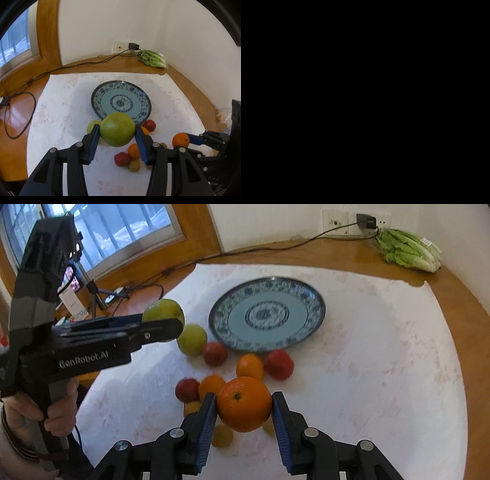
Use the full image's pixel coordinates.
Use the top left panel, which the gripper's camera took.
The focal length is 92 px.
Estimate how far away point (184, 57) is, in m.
0.499
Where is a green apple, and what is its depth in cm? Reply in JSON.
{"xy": [117, 129], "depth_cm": 9.9}
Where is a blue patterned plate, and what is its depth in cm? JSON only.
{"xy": [98, 96], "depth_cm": 26.7}
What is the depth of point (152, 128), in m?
0.209
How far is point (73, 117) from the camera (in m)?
0.219
